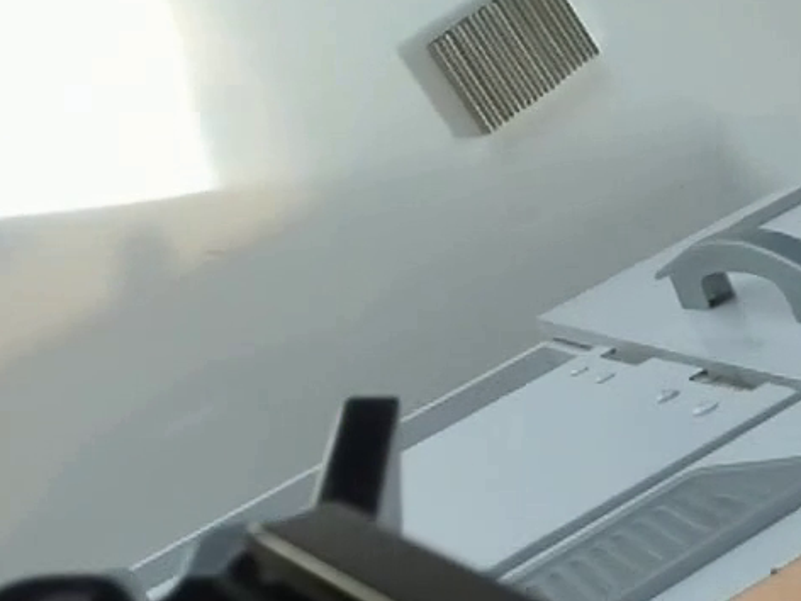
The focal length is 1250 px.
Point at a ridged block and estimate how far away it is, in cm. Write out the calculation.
Pixel: (515, 48)
Edge pixels: (453, 93), (572, 6)
Size in pixels = sqrt((572 - 453)^2 + (93 - 6)^2) = 147 px
Real size: about 8.3 cm
Distance = focal length * real size / size in pixels = 1250 * 8.3 / 147 = 70.6 cm
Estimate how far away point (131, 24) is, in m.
0.64
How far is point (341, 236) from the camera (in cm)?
66.5
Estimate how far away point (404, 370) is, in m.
0.67
